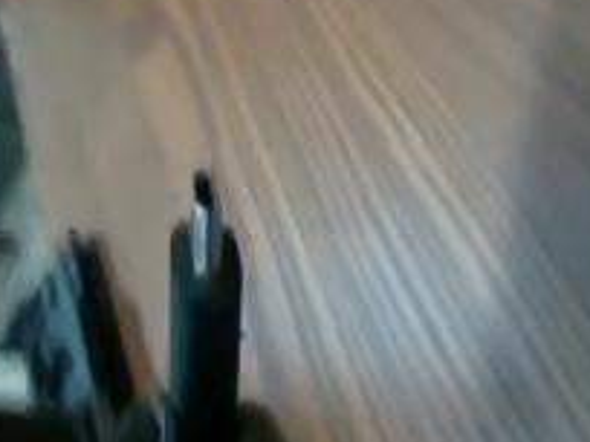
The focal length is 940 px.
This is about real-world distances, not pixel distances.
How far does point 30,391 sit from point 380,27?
29.7 cm

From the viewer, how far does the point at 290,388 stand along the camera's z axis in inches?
15.60

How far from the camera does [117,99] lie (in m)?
0.59

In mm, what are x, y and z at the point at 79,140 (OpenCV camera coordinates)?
(-146, -55, 623)

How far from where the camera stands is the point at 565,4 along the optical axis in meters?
0.32

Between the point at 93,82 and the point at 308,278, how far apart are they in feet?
0.95

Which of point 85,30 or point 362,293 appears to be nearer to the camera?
point 362,293

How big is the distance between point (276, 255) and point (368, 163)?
0.07 metres

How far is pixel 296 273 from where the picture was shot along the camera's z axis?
1.330 ft

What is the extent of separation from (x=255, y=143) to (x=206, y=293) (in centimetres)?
35.7

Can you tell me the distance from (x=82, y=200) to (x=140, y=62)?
3.91 inches

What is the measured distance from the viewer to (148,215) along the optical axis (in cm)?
52.2

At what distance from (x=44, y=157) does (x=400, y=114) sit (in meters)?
0.37

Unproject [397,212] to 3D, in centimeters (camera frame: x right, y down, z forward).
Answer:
(3.8, -0.4, 36.2)

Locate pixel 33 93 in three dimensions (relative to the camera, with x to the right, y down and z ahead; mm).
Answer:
(-207, -100, 718)

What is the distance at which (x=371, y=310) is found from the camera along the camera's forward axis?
1.199 ft

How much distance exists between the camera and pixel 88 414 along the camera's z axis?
0.48 metres

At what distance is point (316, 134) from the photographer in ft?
1.35

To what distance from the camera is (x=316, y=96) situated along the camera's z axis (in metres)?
0.42
